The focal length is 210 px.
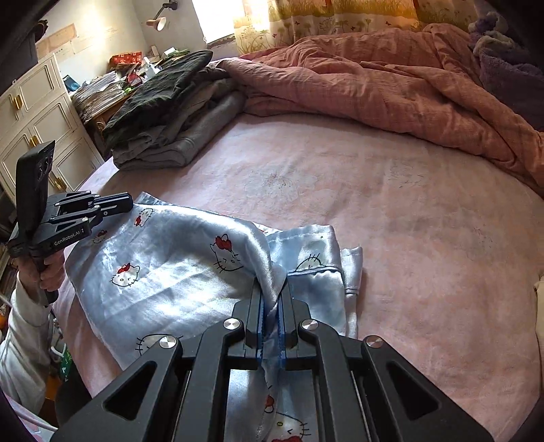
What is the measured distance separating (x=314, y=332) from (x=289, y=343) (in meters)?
0.01

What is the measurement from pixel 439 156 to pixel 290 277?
27.7cm

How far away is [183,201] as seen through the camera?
259mm

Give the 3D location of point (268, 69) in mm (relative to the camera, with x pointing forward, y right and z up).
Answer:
(357, -9, 348)

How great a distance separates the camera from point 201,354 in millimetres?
59

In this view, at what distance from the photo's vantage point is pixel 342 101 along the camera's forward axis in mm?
288

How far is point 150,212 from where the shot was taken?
0.18m

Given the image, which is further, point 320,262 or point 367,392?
point 320,262

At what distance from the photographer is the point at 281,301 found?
0.10m

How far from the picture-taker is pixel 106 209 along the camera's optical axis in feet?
0.60

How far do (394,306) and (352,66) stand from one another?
0.41 metres

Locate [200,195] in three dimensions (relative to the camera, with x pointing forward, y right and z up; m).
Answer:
(0.256, -0.093, 0.044)

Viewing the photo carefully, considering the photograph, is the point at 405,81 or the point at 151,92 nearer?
the point at 405,81

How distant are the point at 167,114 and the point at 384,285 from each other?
0.40 m

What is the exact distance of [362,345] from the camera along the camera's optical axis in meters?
0.07

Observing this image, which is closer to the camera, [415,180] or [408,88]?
[415,180]

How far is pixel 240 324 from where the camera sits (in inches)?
3.03
